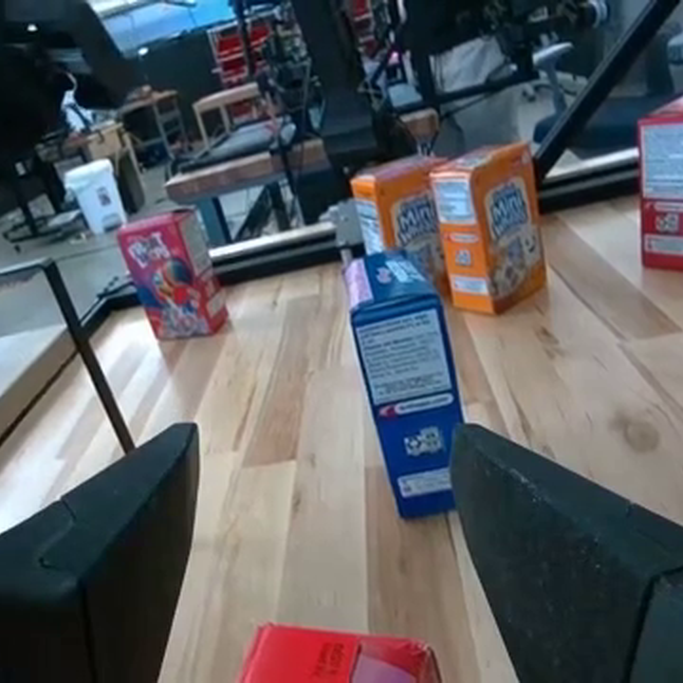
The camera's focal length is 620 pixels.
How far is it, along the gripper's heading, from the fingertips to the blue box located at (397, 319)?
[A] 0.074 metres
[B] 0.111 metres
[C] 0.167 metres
C

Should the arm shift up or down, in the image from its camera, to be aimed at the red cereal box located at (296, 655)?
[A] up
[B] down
B

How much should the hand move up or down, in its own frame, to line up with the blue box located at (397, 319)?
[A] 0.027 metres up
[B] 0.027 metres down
B

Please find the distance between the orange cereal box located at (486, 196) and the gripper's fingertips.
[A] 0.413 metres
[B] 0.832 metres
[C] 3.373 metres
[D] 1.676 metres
A

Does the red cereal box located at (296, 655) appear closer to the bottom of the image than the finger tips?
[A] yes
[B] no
A

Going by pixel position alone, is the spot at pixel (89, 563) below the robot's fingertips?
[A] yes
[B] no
A

